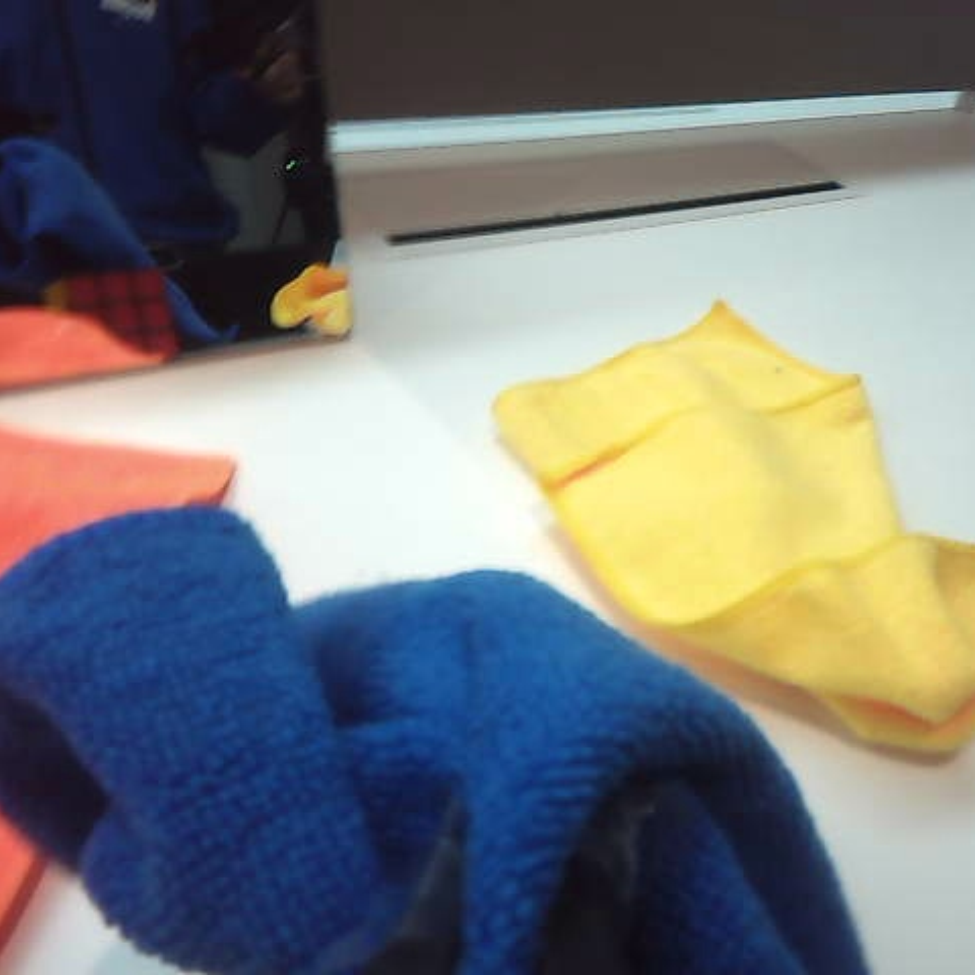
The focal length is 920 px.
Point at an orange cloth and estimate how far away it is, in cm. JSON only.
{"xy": [9, 346], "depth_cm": 37.2}
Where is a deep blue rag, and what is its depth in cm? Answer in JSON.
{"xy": [23, 212], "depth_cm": 36.0}
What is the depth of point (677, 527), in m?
0.332
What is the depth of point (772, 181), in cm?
70.0
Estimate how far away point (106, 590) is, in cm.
10.8
